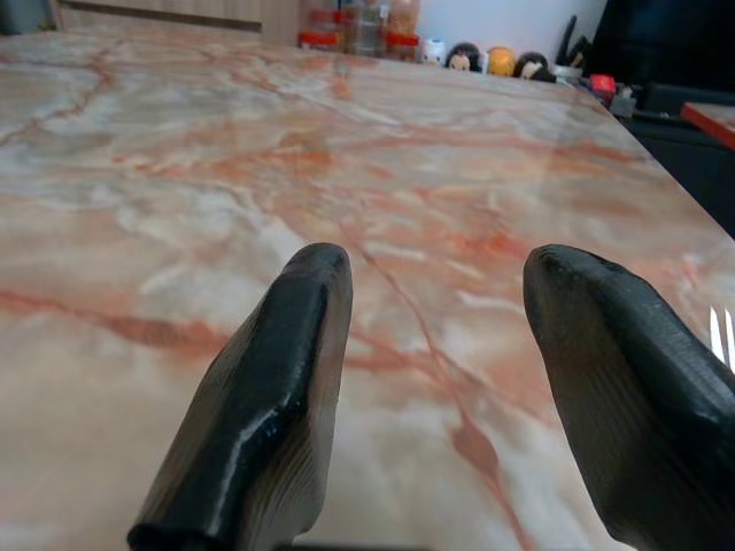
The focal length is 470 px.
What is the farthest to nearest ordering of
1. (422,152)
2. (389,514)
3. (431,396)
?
(422,152) → (431,396) → (389,514)

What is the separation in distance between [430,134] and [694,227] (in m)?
0.240

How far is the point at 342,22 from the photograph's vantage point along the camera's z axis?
126.3 cm

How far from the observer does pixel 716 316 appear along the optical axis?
24.6 cm

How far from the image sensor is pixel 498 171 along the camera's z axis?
39.6 centimetres

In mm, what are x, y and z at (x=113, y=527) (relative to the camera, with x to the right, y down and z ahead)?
(-71, 72, 129)

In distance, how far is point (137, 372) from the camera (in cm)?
17.6

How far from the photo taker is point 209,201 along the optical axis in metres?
0.296

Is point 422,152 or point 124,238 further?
point 422,152

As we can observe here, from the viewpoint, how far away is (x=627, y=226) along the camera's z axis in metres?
0.329

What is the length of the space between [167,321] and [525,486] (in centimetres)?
15.5

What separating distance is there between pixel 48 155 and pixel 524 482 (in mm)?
366

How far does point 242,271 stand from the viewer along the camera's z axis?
0.237m

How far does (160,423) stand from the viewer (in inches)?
6.25

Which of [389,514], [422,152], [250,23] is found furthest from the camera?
[250,23]

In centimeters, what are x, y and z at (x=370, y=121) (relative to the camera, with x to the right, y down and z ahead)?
(0.3, -15.4, 47.8)

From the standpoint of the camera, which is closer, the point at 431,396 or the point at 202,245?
the point at 431,396

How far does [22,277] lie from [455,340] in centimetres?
20.4

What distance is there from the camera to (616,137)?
53.7cm

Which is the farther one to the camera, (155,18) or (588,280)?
(155,18)

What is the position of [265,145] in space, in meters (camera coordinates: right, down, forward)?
(-0.085, -0.105, 0.391)

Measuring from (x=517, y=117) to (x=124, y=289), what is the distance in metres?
0.489

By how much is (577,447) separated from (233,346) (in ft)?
0.190
